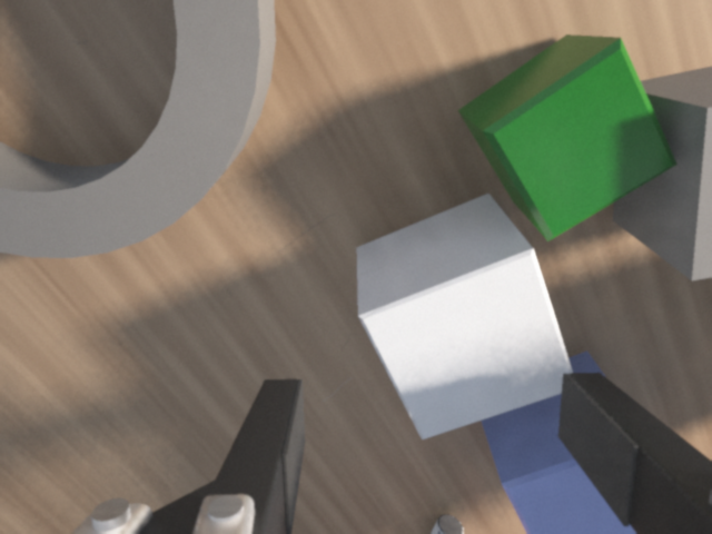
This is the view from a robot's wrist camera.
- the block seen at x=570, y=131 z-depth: 4.2 inches.
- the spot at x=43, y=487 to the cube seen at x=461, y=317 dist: 7.1 inches.
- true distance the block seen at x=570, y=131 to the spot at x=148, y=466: 7.1 inches.
